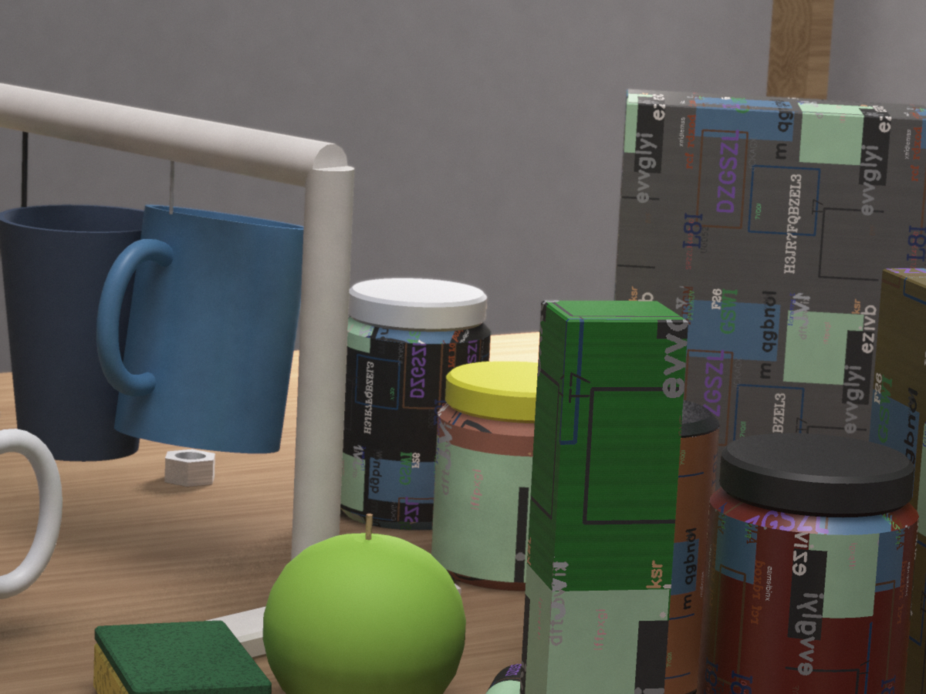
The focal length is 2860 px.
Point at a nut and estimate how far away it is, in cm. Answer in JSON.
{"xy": [189, 467], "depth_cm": 152.0}
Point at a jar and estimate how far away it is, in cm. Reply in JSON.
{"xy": [402, 392], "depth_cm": 143.8}
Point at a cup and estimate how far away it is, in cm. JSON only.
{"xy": [65, 323], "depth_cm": 134.1}
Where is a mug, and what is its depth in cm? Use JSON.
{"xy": [204, 329], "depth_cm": 131.1}
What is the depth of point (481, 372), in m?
1.379
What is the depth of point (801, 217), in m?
1.436
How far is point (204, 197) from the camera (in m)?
4.833
